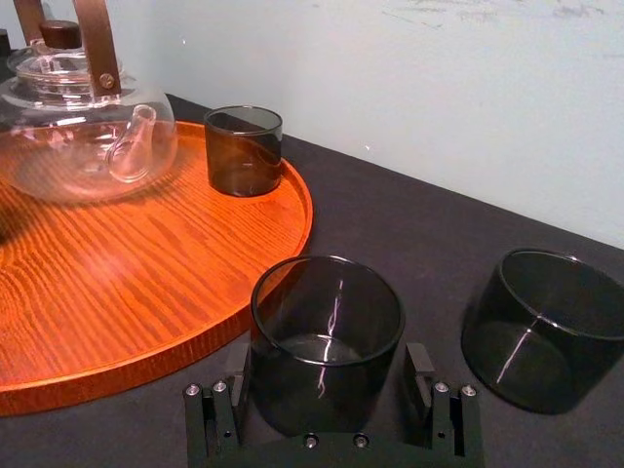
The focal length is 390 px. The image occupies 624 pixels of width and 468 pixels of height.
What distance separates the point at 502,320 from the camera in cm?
18.9

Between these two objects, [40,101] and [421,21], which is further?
[421,21]

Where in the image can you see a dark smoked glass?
[326,331]

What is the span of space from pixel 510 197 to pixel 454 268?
5.60 inches

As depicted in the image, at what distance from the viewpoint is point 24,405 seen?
0.168 m

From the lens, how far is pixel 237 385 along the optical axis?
154 millimetres

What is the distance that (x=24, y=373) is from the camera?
184 millimetres

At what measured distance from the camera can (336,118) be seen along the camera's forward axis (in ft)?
1.475

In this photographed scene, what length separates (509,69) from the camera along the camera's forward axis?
1.097 feet

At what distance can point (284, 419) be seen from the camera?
6.61 inches

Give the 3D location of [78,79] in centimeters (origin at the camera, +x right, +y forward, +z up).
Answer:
(-17.2, 27.8, 11.8)

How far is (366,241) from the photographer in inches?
12.21

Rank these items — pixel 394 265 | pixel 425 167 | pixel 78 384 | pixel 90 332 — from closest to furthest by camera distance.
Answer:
pixel 78 384, pixel 90 332, pixel 394 265, pixel 425 167

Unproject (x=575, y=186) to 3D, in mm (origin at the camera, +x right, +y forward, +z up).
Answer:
(238, 346, 48)

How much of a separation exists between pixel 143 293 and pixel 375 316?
0.471 ft

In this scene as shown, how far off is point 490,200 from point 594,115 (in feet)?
0.366

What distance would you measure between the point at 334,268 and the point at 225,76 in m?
0.421

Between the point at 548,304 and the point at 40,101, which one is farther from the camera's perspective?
the point at 40,101

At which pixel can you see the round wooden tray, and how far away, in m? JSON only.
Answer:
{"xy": [117, 292], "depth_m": 0.235}
